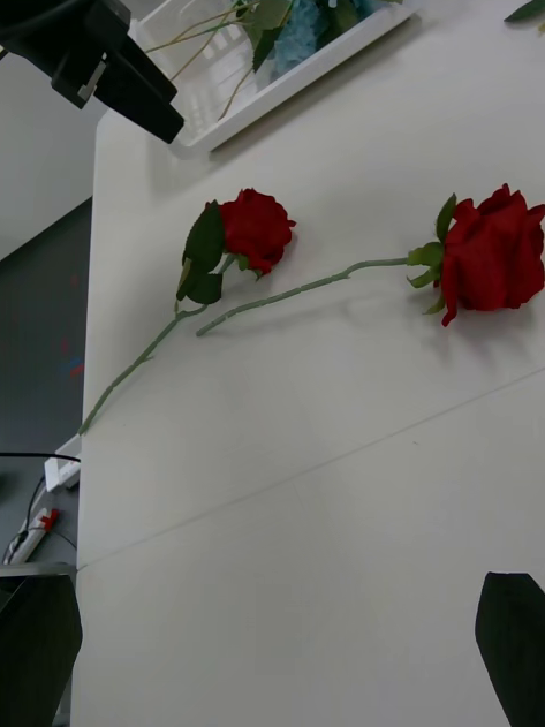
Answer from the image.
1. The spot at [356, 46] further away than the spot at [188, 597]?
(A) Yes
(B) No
A
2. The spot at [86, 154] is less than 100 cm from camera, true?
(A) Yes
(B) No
B
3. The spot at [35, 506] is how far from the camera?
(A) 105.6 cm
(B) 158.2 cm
B
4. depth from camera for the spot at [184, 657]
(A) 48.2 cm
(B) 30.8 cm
B
